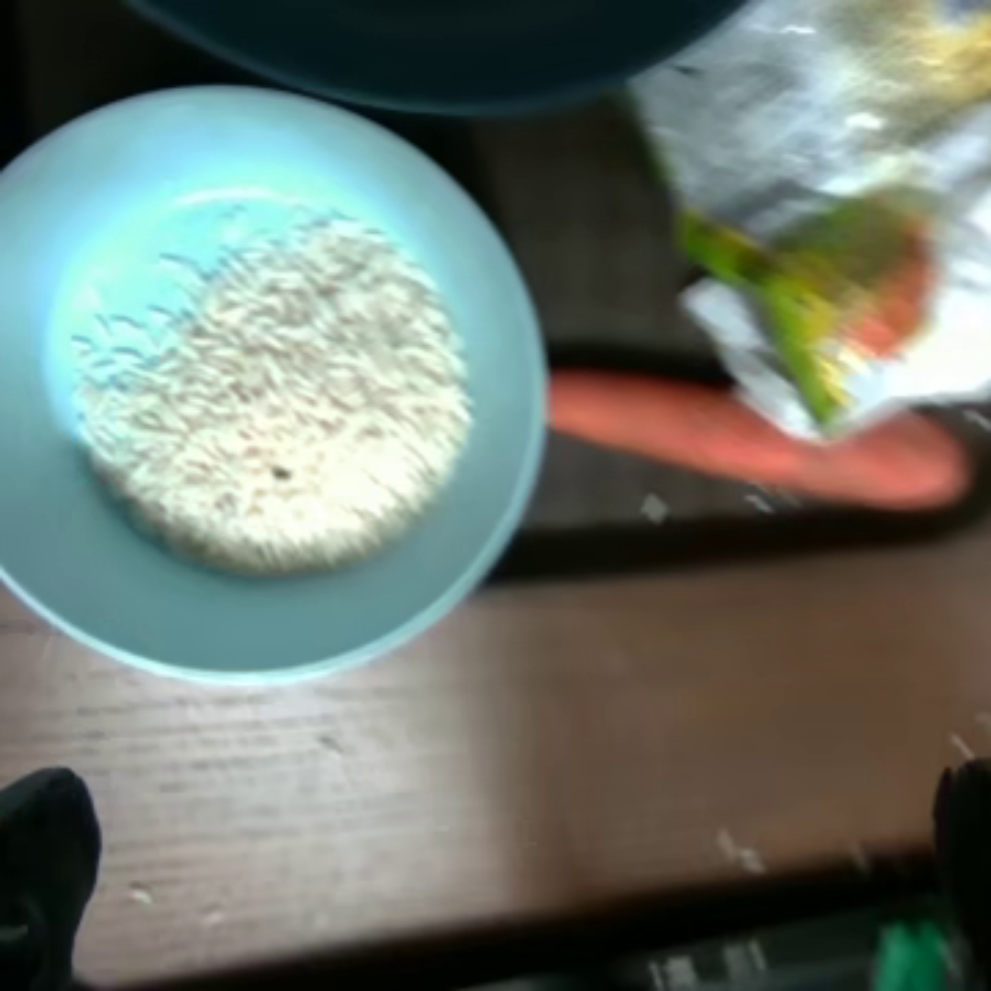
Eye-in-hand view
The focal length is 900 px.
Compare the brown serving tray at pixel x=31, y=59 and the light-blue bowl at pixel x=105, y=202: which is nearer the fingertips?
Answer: The light-blue bowl
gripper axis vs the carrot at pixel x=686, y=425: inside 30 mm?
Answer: No
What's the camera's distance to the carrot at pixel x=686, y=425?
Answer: Around 231 mm
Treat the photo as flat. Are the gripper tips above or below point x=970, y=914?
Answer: Above
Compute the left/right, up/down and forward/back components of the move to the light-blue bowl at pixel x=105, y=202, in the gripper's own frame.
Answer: Left by 88 mm, up by 45 mm and forward by 129 mm
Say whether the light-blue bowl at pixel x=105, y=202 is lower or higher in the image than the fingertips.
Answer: Higher
